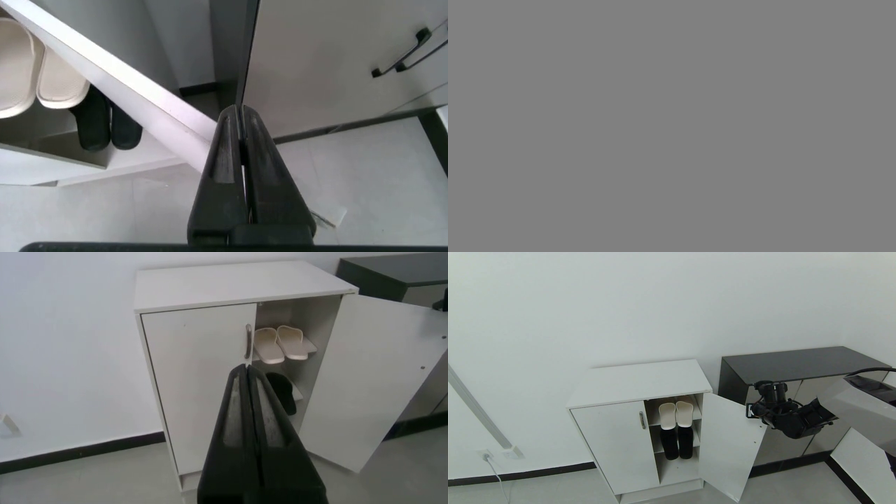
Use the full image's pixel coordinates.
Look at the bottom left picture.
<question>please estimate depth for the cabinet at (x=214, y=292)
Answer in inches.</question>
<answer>Maybe 20.3in.</answer>
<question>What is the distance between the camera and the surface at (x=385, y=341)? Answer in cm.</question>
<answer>The camera is 57.7cm from the surface at (x=385, y=341).</answer>
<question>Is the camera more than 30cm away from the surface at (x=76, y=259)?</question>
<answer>Yes</answer>
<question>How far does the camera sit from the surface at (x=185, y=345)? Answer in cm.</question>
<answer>The surface at (x=185, y=345) sits about 52.2cm away.</answer>
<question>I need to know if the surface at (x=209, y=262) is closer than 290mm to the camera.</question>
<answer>No</answer>
